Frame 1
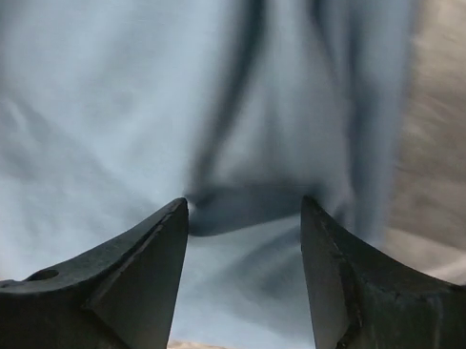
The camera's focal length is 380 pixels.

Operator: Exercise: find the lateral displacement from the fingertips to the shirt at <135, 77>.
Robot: Left: 4.6 cm
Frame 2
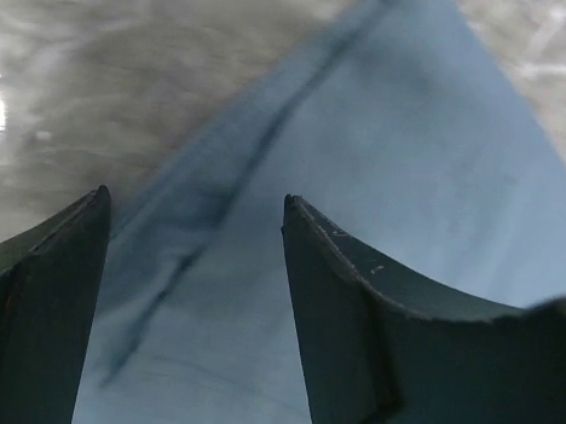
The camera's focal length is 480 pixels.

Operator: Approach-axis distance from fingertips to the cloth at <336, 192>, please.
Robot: 1.6 cm
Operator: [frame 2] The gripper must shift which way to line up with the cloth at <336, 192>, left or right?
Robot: Right
